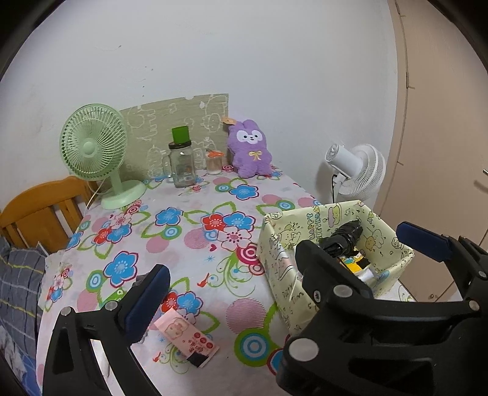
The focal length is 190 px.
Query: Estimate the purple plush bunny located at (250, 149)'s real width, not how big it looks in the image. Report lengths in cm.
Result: 13.2cm
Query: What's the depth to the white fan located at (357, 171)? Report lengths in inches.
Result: Estimated at 27.7in.
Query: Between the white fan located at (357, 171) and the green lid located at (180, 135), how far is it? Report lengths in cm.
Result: Estimated: 71.0cm.
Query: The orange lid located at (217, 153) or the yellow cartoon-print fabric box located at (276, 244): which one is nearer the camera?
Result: The yellow cartoon-print fabric box is closer to the camera.
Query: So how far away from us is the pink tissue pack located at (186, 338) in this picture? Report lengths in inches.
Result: That's 7.8in.
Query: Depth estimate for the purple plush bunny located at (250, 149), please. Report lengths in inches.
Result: About 23.6in.
